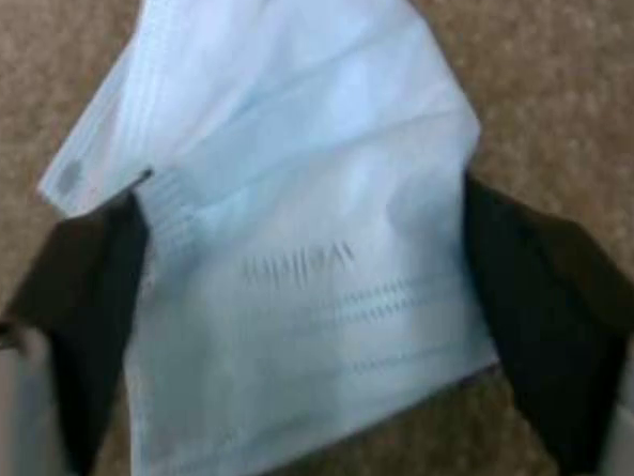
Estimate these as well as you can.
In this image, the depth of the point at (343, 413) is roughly 119 millimeters.
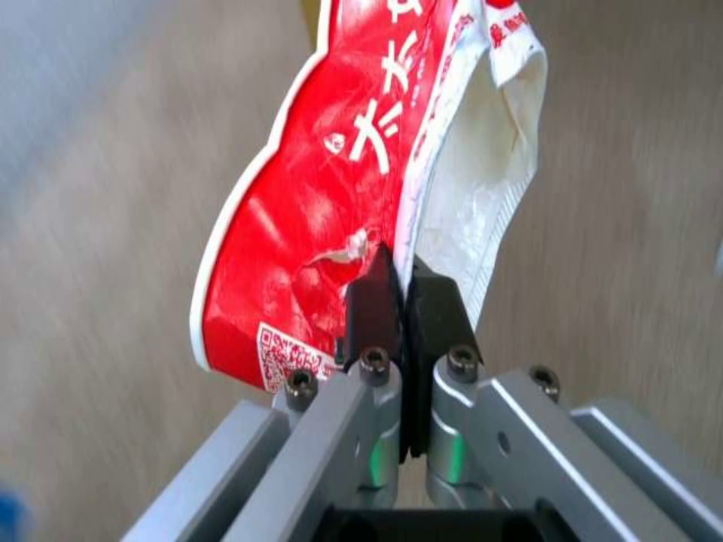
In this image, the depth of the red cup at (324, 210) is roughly 167 millimeters.
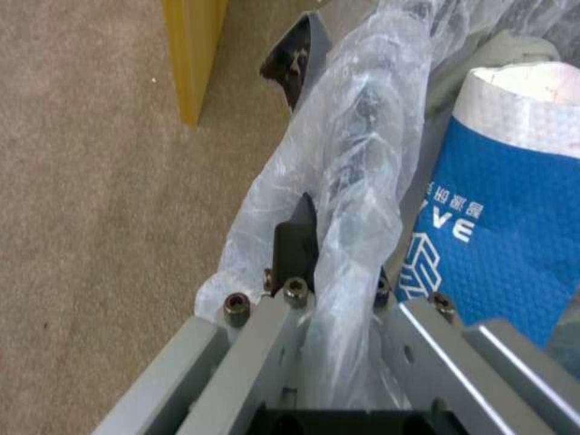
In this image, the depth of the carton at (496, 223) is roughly 141 millimeters.
